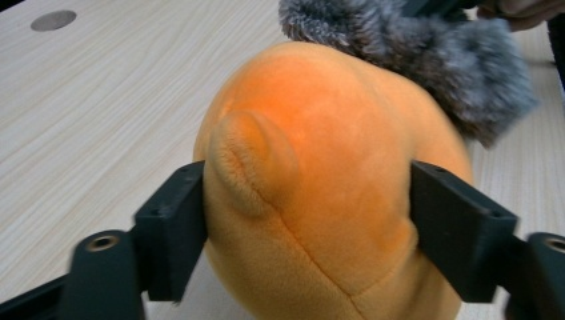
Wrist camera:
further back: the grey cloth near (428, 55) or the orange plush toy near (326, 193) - the grey cloth
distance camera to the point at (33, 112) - 24.2cm
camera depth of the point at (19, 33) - 32.2cm
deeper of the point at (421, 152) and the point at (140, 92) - the point at (140, 92)
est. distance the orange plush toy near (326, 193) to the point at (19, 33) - 42.0cm
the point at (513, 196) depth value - 17.5cm
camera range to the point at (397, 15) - 11.6cm
